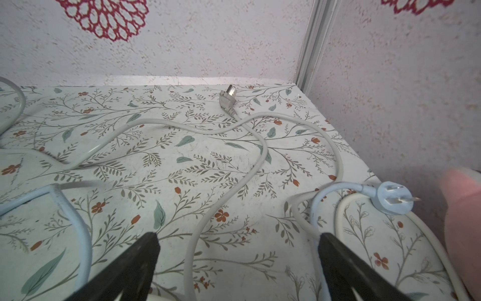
**Question:** Tell me how far the end effector's fingertips are from the pale blue plug seen at x=393, y=197. (in inches) No need to be exact.
**Answer:** 8 inches, roughly.

